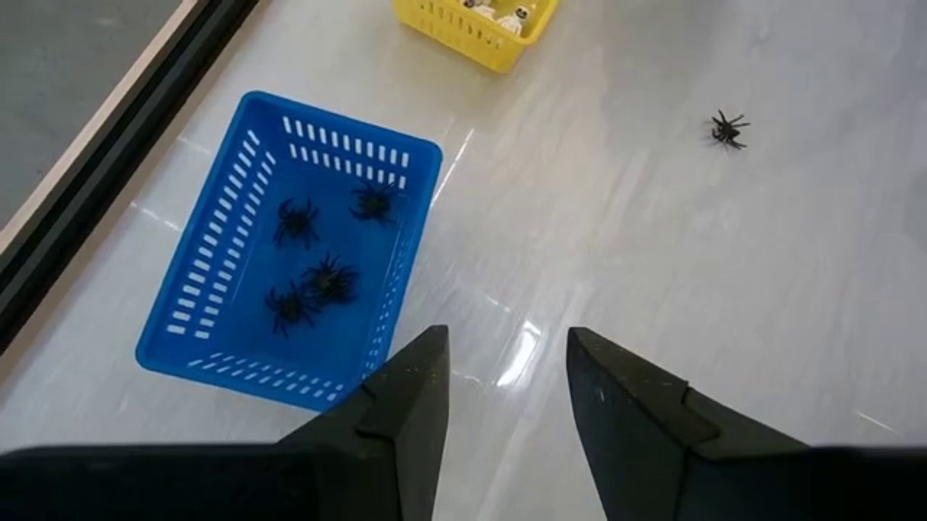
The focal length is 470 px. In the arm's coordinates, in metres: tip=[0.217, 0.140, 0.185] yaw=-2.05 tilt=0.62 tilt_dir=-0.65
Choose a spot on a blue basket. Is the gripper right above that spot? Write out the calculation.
Blue basket: pixel (290, 248)
Where the gripper would land: (448, 373)
Gap right in the picture: about -0.101 m
Gap up in the picture: about 0.075 m
Picture right, in the arm's axes = (cos(yaw), sin(yaw)) = (cos(-2.05), sin(-2.05)) = (-0.461, -0.887)
Picture up, in the arm's axes = (-sin(yaw), cos(yaw)) = (0.887, -0.461)
Move = gap right * picture right + gap up * picture up = -0.101 * (-0.461, -0.887) + 0.075 * (0.887, -0.461) = (0.113, 0.055) m
New position = tip + move = (0.217, 0.140) + (0.113, 0.055) = (0.330, 0.195) m
Length of the move = sqrt(0.113^2 + 0.055^2) = 0.126 m
Lined up (within 0.02 m)? 0.126 >= 0.02, so no
